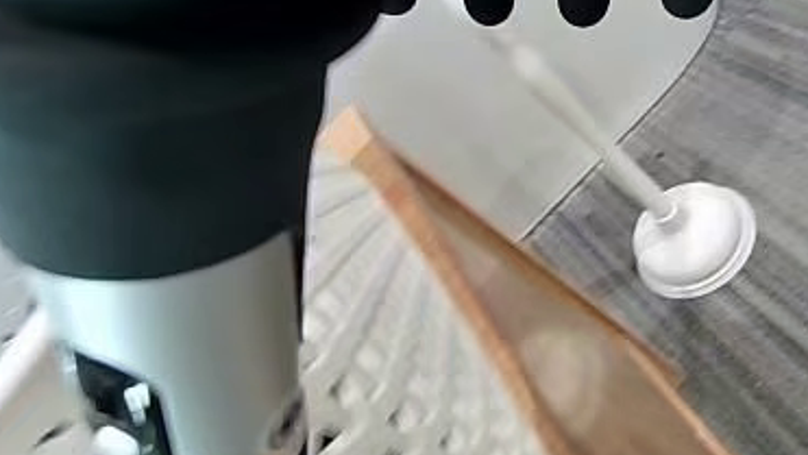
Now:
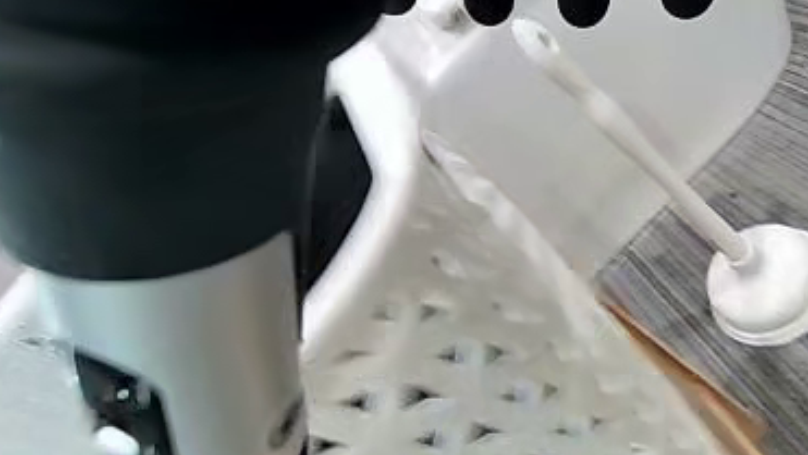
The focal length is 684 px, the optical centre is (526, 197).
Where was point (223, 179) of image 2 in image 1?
on the gripper
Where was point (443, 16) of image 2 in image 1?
out of view
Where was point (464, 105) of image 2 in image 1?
[391, 60]
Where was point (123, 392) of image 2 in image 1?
on the gripper
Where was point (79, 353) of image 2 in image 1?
on the gripper
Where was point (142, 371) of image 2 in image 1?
on the gripper
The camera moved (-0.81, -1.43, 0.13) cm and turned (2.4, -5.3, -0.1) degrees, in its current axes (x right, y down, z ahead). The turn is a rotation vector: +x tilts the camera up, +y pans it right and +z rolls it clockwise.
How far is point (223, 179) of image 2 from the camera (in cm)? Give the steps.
Same point in image 1: it moves with the camera, so can't triangulate
Depth ≈ 6.6 cm
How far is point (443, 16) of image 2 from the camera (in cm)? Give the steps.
Same point in image 1: out of view, so can't triangulate
Depth ≈ 78.5 cm
